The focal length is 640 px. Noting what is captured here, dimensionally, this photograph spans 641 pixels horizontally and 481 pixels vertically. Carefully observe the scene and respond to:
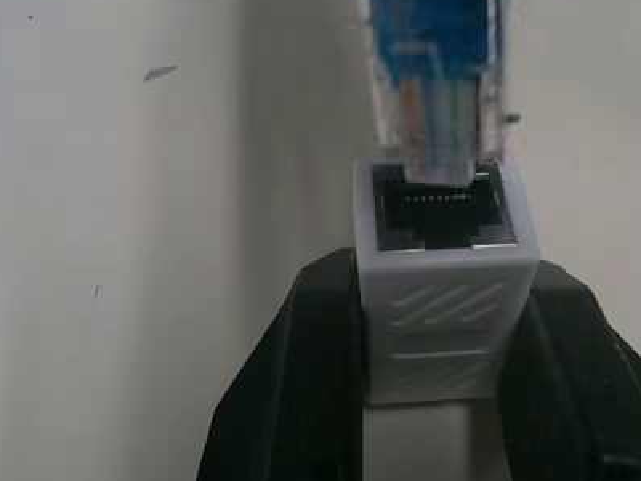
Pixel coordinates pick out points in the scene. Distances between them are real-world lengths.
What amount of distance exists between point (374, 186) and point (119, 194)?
59 mm

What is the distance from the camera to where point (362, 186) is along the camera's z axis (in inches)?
3.01

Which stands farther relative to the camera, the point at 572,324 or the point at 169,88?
the point at 169,88

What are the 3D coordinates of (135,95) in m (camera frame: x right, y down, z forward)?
(-0.036, -0.029, 0.128)

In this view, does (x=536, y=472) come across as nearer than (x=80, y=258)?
Yes

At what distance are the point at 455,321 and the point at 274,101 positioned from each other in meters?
0.064

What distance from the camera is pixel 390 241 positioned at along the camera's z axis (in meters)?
0.073

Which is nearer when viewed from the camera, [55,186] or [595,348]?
[595,348]

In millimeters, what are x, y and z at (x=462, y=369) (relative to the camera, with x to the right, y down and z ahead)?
(19, 17, 86)

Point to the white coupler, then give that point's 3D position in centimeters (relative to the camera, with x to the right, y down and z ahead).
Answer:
(439,289), at (1.4, 0.6, 7.4)

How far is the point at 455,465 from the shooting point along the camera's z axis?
0.088m

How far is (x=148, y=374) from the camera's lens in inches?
3.96

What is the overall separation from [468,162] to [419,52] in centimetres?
1.3

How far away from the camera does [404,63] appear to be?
61 mm

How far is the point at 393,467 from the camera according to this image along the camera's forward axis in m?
0.088

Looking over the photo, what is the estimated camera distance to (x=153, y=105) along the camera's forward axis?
0.415 feet

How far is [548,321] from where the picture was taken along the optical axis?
72 millimetres
